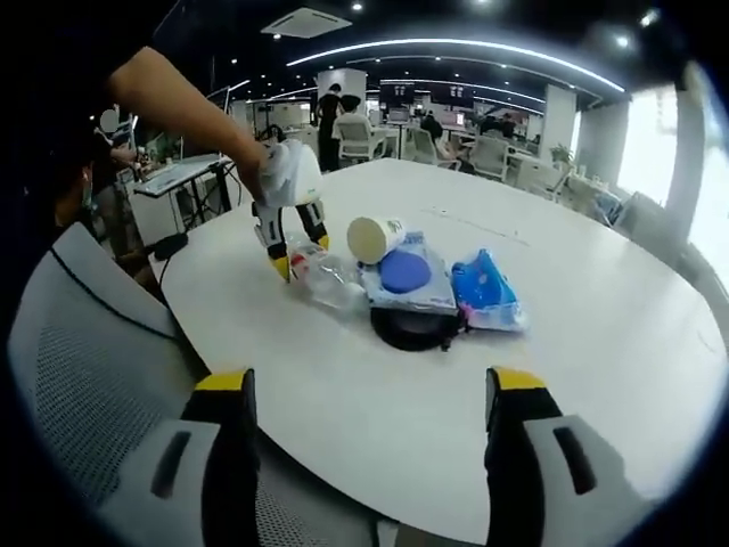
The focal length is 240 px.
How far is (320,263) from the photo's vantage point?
1.018 feet

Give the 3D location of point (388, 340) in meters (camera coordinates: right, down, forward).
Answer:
(0.023, 0.084, 0.269)

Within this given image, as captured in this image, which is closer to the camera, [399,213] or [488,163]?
[399,213]

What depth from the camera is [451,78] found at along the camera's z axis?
13.282 ft

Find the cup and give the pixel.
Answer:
(376, 239)

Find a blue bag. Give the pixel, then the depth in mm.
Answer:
(484, 291), 306 mm

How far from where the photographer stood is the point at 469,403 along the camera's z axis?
0.201 metres

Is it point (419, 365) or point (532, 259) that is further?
point (532, 259)

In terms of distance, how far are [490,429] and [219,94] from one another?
93.4 cm

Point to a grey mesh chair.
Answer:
(80, 376)

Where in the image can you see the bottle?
(325, 279)

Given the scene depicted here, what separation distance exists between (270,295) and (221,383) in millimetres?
257

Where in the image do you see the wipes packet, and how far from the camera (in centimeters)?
(408, 279), 32.5 centimeters

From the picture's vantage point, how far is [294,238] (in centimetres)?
36.5

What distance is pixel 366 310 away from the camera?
1.027 feet

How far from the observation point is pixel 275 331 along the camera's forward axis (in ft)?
0.909

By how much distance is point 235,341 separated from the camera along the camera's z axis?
257 millimetres

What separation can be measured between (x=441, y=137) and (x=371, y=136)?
96.2cm

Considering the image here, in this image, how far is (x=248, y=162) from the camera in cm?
25.0

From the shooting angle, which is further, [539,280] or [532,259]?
[532,259]

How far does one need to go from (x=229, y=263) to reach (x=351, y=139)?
287.8cm

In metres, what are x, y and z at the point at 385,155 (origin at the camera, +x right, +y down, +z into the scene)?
(0.235, -1.619, 3.201)
